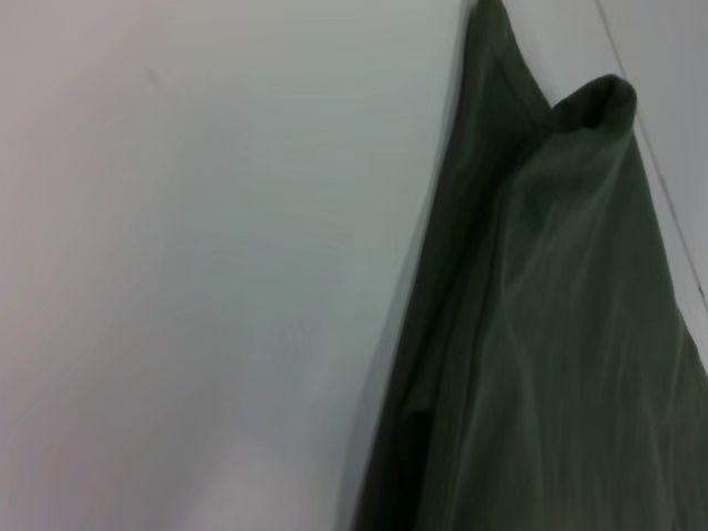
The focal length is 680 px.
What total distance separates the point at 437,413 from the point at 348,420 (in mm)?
40

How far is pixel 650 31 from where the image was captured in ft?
1.53

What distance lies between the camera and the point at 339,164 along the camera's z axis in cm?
19.2

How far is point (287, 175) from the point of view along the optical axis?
175mm

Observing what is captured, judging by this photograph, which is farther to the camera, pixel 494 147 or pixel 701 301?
pixel 701 301

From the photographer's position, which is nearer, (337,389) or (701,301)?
(337,389)

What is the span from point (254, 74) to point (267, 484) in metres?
0.10

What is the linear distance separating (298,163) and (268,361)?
0.05 m

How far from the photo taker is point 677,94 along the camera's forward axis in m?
0.52

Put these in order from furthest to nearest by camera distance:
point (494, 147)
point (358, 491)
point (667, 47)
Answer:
point (667, 47), point (494, 147), point (358, 491)

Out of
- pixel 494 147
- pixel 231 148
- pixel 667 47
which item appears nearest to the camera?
pixel 231 148

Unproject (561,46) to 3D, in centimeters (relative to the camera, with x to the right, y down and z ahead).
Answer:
(10.0, -10.6, 33.2)

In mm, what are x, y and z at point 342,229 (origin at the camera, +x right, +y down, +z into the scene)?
(-3, -10, 192)

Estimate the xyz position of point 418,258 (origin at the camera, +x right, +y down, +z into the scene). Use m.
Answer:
(0.021, -0.002, 0.225)

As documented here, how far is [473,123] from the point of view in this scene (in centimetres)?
25.6

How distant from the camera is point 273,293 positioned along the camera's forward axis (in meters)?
0.17

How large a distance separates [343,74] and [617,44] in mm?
269

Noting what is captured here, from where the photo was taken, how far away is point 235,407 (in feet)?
0.52

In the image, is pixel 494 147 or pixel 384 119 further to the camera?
pixel 494 147

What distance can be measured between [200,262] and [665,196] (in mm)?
413

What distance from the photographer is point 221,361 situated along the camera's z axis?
6.13 inches

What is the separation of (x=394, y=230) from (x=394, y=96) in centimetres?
4.3

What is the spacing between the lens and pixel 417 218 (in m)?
0.22
